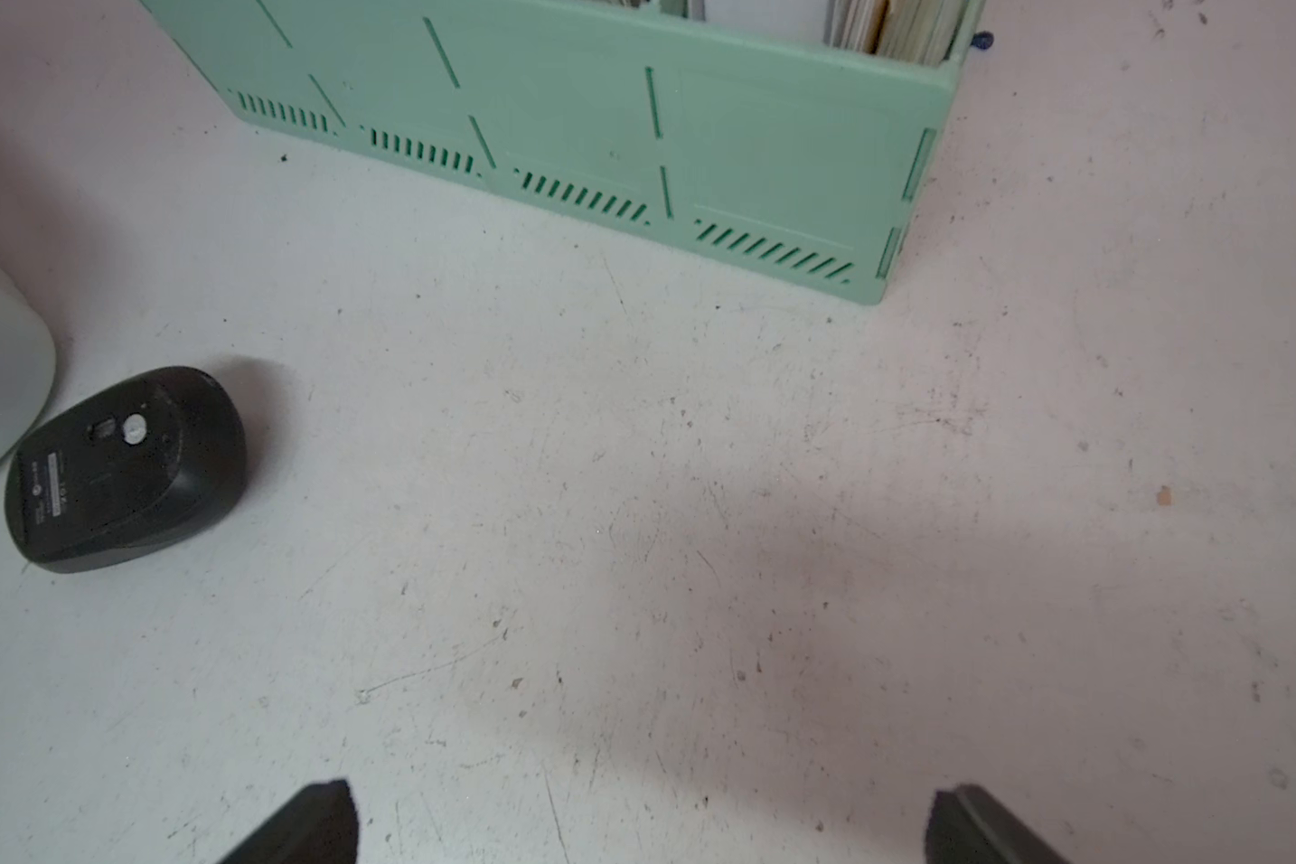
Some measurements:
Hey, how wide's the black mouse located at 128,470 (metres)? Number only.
0.060
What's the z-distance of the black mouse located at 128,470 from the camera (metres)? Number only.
0.219
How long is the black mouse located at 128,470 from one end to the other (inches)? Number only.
3.7
